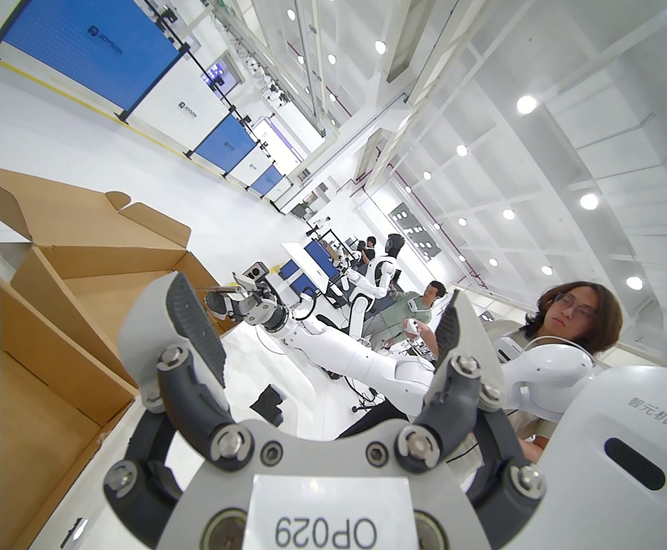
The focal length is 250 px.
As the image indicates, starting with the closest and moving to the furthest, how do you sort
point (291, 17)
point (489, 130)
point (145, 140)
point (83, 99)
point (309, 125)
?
point (83, 99), point (145, 140), point (489, 130), point (291, 17), point (309, 125)

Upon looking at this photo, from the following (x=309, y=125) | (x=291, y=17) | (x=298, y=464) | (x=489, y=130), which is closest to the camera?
(x=298, y=464)

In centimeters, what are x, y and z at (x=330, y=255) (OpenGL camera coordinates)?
(8.7, 33.2, -335.0)

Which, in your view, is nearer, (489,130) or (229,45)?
(489,130)

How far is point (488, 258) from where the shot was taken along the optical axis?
5.940m

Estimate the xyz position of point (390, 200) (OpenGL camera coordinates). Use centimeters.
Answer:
(186.5, 223.2, -692.2)

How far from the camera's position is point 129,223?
1.750 feet

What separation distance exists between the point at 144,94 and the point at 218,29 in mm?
3002

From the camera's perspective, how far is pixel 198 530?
0.147 feet

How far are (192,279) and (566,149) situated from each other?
437.4 centimetres

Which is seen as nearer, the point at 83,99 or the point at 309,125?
the point at 83,99

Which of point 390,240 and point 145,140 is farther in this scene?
point 145,140

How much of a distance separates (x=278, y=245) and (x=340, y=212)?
2.796 m

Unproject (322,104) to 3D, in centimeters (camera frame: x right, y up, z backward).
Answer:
(-3.3, 414.0, -575.4)

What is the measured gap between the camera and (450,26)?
105.83 inches

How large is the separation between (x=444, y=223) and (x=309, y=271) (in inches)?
219.60

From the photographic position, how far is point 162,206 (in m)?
2.282

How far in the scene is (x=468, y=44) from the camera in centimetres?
288.1

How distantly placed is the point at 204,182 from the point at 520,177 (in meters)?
4.950

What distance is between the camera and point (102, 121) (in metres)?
2.389

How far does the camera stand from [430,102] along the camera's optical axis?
13.883 ft

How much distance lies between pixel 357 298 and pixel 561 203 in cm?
345.9

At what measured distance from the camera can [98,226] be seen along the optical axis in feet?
1.397
